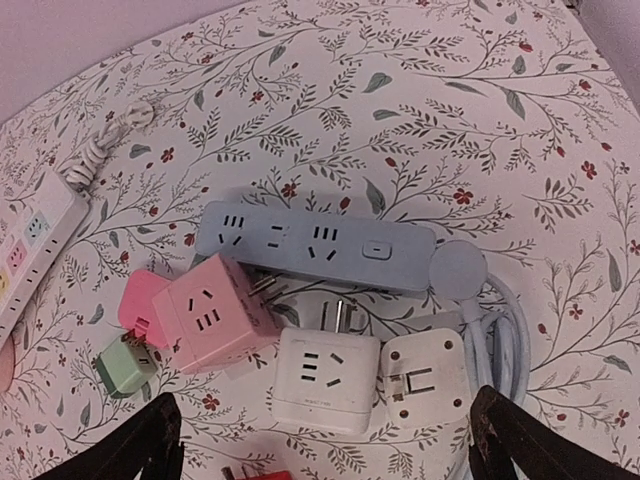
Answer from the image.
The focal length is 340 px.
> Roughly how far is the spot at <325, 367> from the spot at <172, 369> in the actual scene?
roughly 15.1 cm
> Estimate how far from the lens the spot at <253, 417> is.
22.8 cm from the camera.
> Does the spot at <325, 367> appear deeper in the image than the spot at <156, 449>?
Yes.
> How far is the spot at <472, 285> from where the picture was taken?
Roughly 18.4 cm.
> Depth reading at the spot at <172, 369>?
25.1 cm, roughly.
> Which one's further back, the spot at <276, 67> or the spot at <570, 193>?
That's the spot at <276, 67>.
